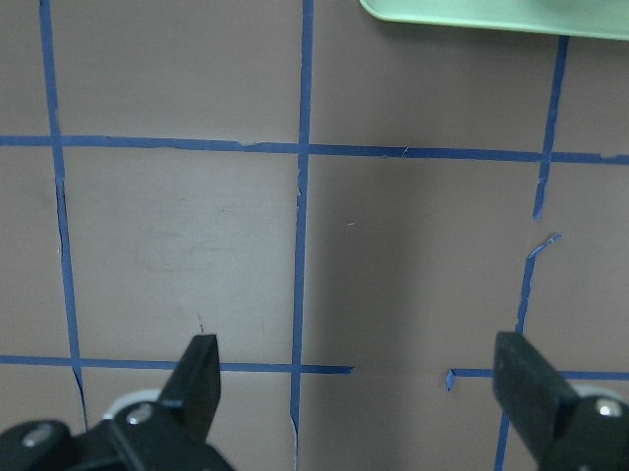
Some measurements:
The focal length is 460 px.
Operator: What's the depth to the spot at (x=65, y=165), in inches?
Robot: 17.5
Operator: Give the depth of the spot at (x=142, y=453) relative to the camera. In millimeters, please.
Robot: 84
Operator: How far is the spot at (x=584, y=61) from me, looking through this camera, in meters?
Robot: 0.430
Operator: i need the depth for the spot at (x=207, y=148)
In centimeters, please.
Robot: 44.2
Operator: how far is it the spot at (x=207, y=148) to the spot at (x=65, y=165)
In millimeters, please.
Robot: 140
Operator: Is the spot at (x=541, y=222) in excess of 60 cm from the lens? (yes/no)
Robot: no
